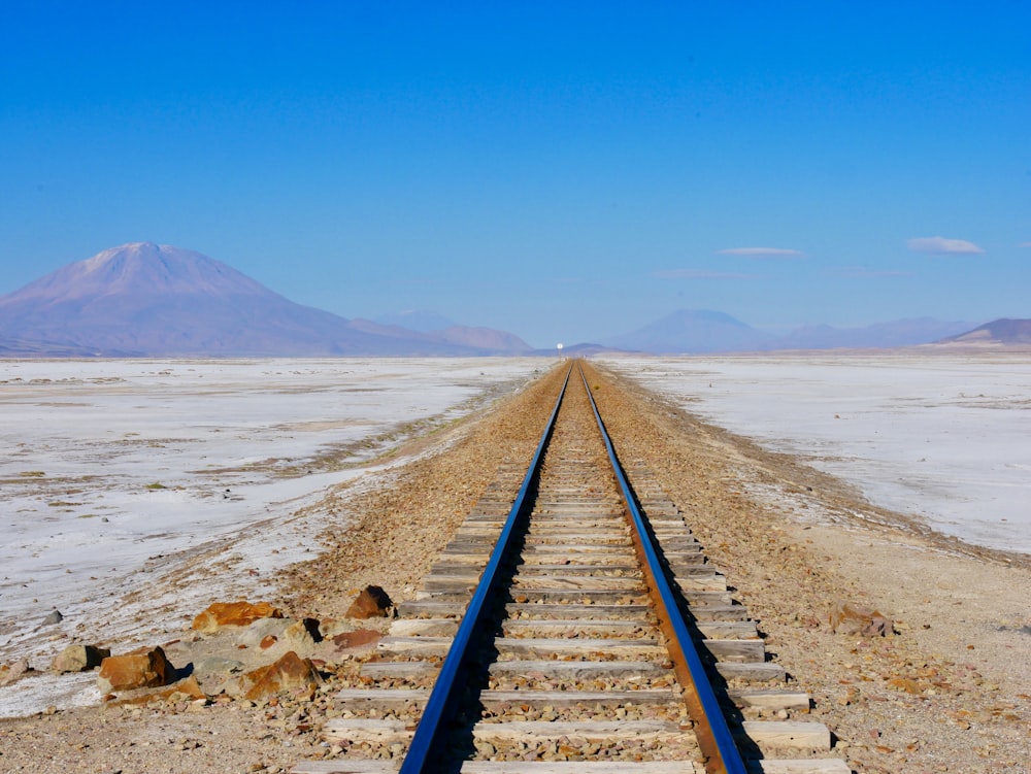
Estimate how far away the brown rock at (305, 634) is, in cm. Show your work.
Opposite edges: (283, 636), (322, 636)
Real size ≈ 27.3 cm
Apparent size = 322 - 283 = 39 px
Focal length ≈ 960 px
Depth = focal length * real size / apparent size = 960 * 27.3 / 39 = 672.0 cm
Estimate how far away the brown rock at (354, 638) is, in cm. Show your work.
Opposite edges: (333, 642), (381, 633)
Real size ≈ 34.2 cm
Apparent size = sqrt((381 - 333)^2 + (642 - 633)^2) = 49 px
Depth = focal length * real size / apparent size = 960 * 34.2 / 49 = 670.0 cm
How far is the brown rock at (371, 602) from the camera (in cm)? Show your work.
Opposite edges: (349, 606), (393, 606)
Real size ≈ 33.6 cm
Apparent size = 393 - 349 = 44 px
Depth = focal length * real size / apparent size = 960 * 33.6 / 44 = 733.1 cm
